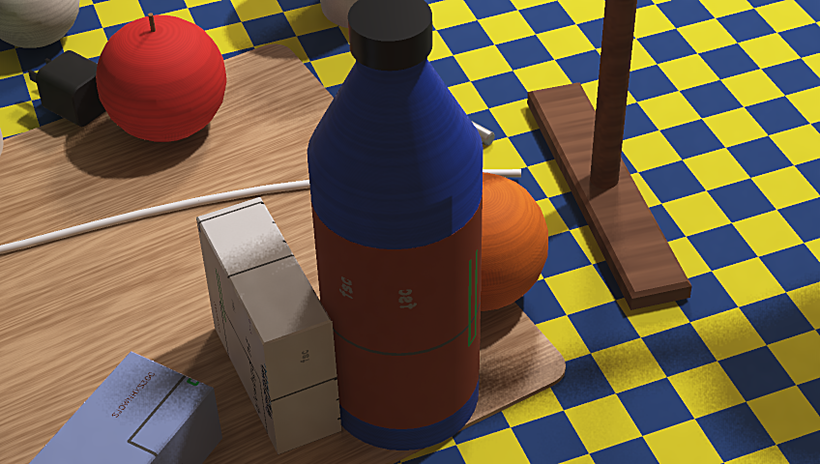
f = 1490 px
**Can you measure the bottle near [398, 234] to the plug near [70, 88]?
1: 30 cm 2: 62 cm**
1

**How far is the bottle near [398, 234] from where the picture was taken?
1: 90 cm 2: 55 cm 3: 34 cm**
2

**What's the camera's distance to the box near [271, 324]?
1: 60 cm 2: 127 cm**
1

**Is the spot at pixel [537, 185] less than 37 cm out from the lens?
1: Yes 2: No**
2

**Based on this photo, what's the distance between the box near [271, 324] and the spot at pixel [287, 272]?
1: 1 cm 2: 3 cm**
2

